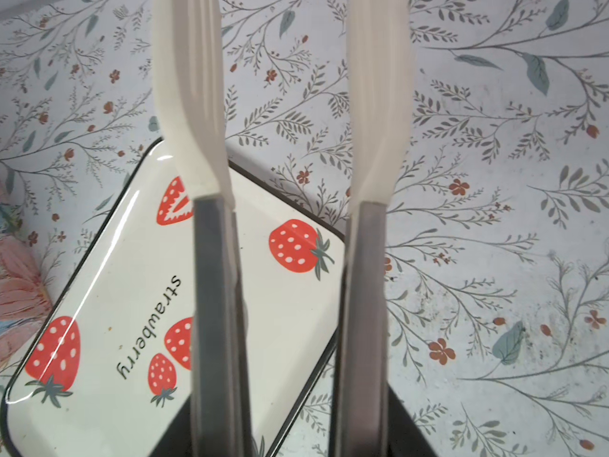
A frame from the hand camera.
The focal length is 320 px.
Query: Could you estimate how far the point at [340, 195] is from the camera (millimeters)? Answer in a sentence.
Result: Along the camera's viewing axis, the point at [340, 195] is 297 mm out.
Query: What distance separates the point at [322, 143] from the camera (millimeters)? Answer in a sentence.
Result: The z-distance from the camera to the point at [322, 143] is 307 mm.
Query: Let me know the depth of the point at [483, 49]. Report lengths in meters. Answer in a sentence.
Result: The camera sees the point at [483, 49] at a depth of 0.283 m.
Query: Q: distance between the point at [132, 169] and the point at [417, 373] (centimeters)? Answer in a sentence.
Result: Between the point at [132, 169] and the point at [417, 373], the distance is 34.9 cm.
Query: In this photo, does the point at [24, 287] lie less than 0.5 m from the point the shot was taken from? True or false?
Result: true
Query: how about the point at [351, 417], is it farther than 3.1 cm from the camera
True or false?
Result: true
